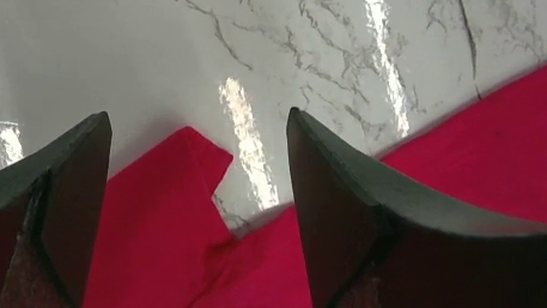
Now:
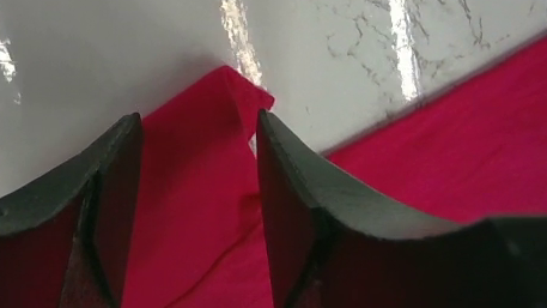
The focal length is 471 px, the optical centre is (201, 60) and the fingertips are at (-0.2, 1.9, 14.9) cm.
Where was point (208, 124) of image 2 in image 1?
[173, 179]
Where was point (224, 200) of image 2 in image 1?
[189, 250]
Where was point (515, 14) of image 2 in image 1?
[445, 84]
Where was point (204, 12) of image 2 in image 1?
[170, 83]
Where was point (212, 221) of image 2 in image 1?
[180, 271]
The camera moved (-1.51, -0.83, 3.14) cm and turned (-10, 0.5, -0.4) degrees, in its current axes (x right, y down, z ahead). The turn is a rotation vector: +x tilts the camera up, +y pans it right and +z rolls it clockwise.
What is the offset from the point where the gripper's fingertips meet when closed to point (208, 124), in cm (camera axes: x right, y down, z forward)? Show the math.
In image 1: (173, 179)
Lens distortion: small
Corrected for the turn = (173, 179) rotated by (10, -0.5, 0.4) degrees = (169, 94)
Shift in x = 169 - 208 = -39 px
Pixels from centre = 169 - 201 = -32 px
Depth = (focal length * move right - pixels from centre * move ahead) / shift = (471 * (-1.51) - (-32) * 3.14) / (-39) = (-711.21 - (-100.48)) / (-39) = -610.73 / (-39) = 15.7 cm
Right of the camera = (x - centre x) * depth / focal length = (208 - 201) * 15.7 / 471 = 0.2 cm
Down from the camera = (y - centre y) * depth / focal length = (124 - 60) * 15.7 / 471 = 2.1 cm
From the fingertips = (right, down, depth) - fingertips = (0.2, 2.1, 15.7) - (-0.2, 1.9, 14.9) = (0.4, 0.2, 0.8) cm
If I closed now, would that point be between the fingertips? yes
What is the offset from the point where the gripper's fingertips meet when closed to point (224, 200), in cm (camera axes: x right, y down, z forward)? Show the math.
In image 1: (189, 250)
Lens distortion: small
Corrected for the turn = (189, 250) rotated by (10, -0.5, 0.4) degrees = (185, 160)
Shift in y = 160 - 200 = -40 px
Pixels from centre = 160 - 60 = 100 px
Depth = (focal length * move down - pixels from centre * move ahead) / shift = (471 * (-0.83) - 100 * 3.14) / (-40) = (-390.93 - 314) / (-40) = -704.93 / (-40) = 17.6 cm
Right of the camera = (x - centre x) * depth / focal length = (224 - 201) * 17.6 / 471 = 0.9 cm
Down from the camera = (y - centre y) * depth / focal length = (200 - 60) * 17.6 / 471 = 5.2 cm
From the fingertips = (right, down, depth) - fingertips = (0.9, 5.2, 17.6) - (-0.2, 1.9, 14.9) = (1.1, 3.3, 2.7) cm
If I closed now, would that point be between the fingertips? no
